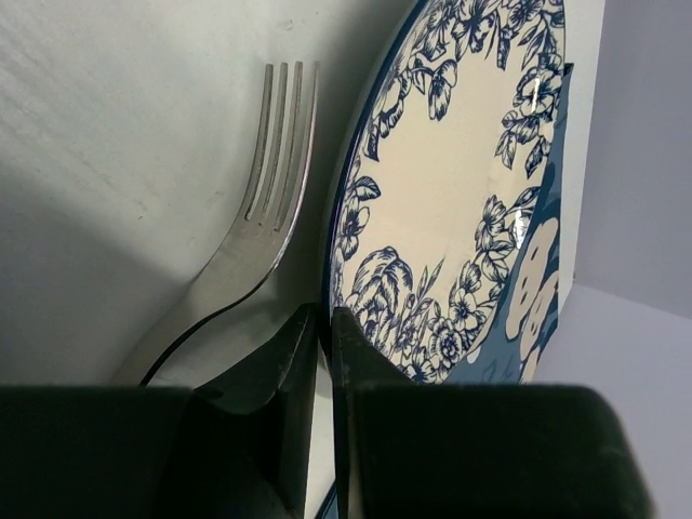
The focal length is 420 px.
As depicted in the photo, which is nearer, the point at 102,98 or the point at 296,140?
the point at 102,98

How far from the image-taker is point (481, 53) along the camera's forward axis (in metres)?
0.208

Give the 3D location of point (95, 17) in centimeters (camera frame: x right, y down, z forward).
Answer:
(-4.7, -4.7, 7.9)

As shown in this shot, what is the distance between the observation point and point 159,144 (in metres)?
0.097

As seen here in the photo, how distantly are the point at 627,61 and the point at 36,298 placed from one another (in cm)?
53.4

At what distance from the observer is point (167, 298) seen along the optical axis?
0.111 meters

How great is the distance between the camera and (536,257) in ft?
1.505

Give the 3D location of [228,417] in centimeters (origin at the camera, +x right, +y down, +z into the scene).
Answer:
(-1.5, 2.0, 5.5)

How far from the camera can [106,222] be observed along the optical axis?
0.303 feet

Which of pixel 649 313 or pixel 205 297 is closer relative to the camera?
pixel 205 297

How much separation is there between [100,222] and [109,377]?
0.040 meters

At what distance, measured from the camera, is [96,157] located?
87 mm

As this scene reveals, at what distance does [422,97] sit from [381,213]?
1.99 inches

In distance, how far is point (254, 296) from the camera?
0.137m

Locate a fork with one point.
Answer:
(270, 195)

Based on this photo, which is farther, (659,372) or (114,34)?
(659,372)

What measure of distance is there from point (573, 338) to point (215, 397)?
914mm

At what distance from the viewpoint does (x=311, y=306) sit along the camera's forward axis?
0.464 ft
